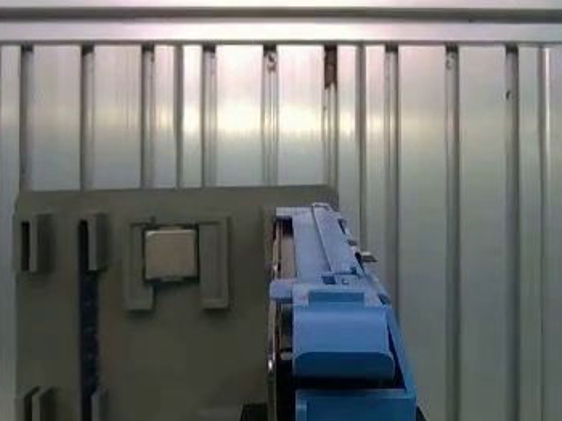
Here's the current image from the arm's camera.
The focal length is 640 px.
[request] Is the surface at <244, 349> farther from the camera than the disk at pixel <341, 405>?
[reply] Yes.
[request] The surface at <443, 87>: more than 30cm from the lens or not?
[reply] Yes.
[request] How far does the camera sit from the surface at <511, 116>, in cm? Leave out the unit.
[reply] 42.1
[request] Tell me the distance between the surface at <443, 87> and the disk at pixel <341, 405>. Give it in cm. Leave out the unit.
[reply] 33.8
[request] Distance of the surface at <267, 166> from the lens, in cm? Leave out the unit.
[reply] 41.7
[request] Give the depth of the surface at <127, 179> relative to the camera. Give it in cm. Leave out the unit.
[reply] 41.6
